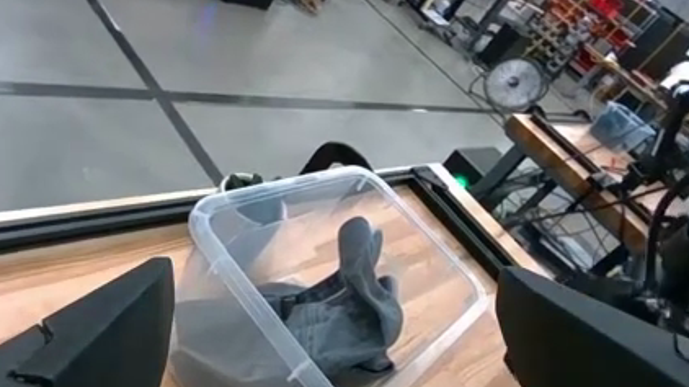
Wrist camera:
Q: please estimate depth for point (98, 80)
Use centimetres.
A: 227.8 cm
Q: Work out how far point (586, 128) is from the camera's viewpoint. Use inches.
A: 100.5 in
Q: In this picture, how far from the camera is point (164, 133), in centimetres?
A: 226.3 cm
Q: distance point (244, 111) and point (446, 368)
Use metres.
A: 2.331 m
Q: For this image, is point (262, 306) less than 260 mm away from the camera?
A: no
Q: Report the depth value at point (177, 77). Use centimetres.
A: 267.7 cm
